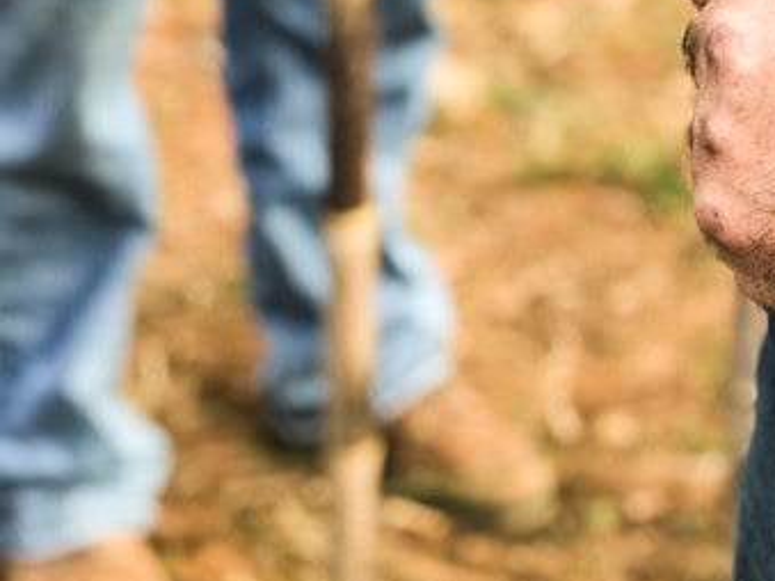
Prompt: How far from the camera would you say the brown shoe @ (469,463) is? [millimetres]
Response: 3354 millimetres

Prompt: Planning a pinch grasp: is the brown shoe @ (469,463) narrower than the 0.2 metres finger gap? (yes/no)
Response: Yes

